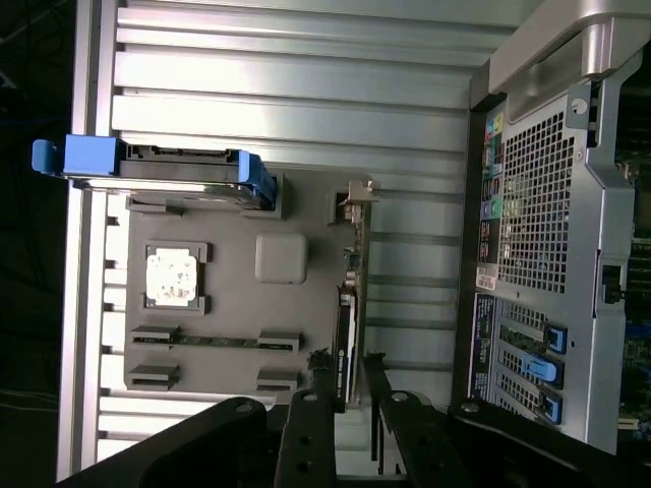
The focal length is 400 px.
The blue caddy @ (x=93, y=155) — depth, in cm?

Around 20.8 centimeters.

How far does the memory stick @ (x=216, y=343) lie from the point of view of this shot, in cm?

Roughly 34.8 centimeters from the viewpoint.

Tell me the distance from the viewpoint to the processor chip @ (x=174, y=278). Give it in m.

0.349 meters or so.

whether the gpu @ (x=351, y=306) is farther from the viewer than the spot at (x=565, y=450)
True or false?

True.

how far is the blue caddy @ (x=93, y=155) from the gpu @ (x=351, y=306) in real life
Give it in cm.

Close to 18.7 centimeters.

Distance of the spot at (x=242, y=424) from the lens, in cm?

Around 9.3 centimeters.

